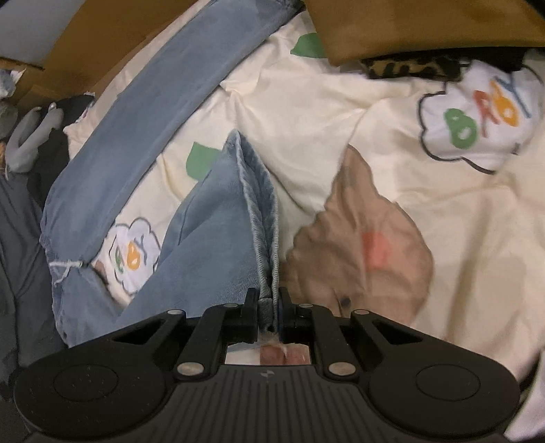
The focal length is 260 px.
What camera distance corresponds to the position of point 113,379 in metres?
0.042

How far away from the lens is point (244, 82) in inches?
10.02

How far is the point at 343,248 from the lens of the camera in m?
0.178

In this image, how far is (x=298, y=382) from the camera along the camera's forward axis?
1.95 inches

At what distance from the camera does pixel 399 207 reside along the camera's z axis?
0.532 feet

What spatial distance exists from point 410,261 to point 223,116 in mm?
234

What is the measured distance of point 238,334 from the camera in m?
0.087

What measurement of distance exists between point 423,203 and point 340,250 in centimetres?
7.1

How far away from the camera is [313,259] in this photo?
18.9cm

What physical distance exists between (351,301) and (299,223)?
0.072m

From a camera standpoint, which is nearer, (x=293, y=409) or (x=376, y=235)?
(x=293, y=409)

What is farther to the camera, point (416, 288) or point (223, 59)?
point (223, 59)

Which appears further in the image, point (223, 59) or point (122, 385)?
point (223, 59)

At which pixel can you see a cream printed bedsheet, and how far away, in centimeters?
[305,102], 20.5 centimeters

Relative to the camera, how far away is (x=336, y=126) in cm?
18.8

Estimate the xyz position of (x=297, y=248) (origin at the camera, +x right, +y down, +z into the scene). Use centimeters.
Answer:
(1.9, 2.1, 19.5)

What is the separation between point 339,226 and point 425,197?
6.8 cm

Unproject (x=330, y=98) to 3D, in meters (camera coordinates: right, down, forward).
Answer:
(0.049, -0.104, 0.193)
